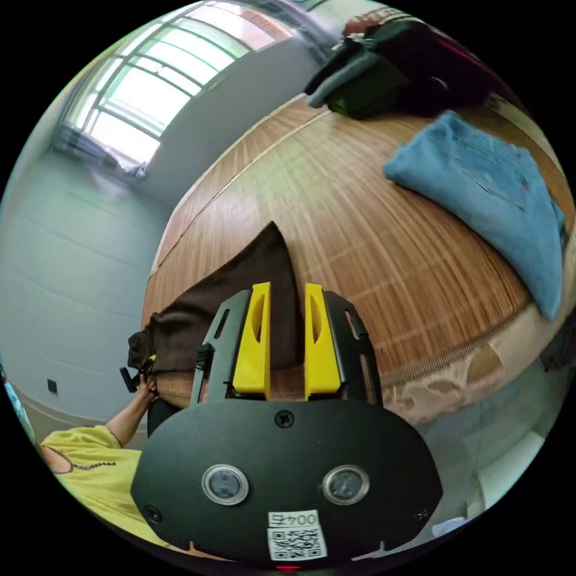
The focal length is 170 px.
[INFO] closer to camera (the surface at 396,363 vs the surface at 168,173): surface at 396,363
[INFO] distance camera to the surface at 275,167 (centimeters): 50.9
[INFO] estimated 3D distance, the surface at 275,263 to the surface at 275,167 (centimeters): 41.3
[INFO] farther target (the surface at 398,353, the surface at 275,263): surface at 275,263
